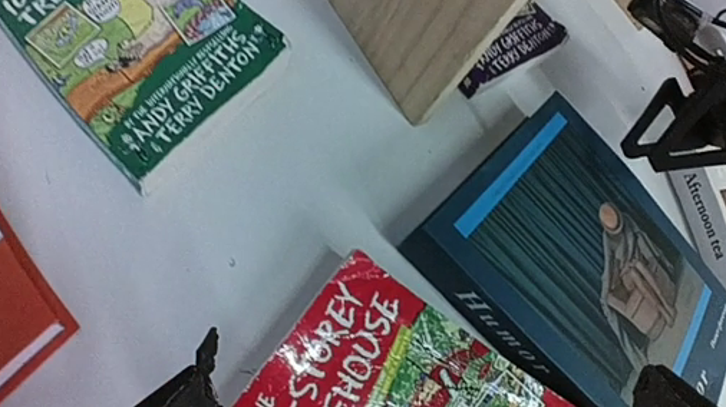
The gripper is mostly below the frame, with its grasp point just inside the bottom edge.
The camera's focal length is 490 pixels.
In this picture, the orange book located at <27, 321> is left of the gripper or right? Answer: Left
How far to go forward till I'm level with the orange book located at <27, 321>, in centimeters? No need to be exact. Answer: 5 cm
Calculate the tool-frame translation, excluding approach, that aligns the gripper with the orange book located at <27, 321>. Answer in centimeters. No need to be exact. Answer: 18 cm to the left / 5 cm down
